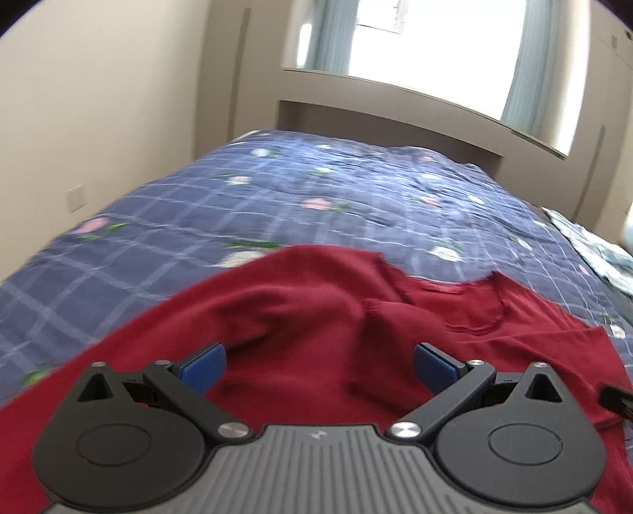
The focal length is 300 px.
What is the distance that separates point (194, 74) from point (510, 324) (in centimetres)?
192.6

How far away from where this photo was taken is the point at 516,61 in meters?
1.360

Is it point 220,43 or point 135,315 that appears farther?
point 220,43

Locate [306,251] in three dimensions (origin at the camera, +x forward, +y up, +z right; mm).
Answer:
(313, 23, -15)

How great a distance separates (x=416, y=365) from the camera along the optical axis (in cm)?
13.2

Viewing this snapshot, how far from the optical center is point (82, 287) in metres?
0.224

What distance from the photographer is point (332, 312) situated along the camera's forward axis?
25.3 centimetres

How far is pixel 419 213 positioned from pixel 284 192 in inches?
10.69

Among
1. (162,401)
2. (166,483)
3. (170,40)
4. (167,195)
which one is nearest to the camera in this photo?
(166,483)

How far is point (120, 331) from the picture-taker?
0.629ft

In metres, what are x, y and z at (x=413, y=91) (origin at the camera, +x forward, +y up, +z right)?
(1.360, 1.011, 0.520)

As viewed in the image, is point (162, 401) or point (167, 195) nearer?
point (162, 401)

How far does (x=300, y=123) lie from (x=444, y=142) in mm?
949

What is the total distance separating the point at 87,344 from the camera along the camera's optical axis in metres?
0.180

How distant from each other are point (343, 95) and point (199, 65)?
3.012 ft

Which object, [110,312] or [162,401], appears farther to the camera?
[110,312]

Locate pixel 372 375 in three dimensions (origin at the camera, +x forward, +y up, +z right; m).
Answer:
(0.198, -0.072, 0.037)

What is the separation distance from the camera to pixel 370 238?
1.412ft

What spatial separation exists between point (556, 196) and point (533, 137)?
44.1 cm

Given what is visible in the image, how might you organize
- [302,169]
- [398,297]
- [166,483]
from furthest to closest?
[302,169], [398,297], [166,483]

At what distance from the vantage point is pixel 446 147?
1.586 metres

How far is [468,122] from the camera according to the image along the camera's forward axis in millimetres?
1385

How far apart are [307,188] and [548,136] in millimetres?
2107
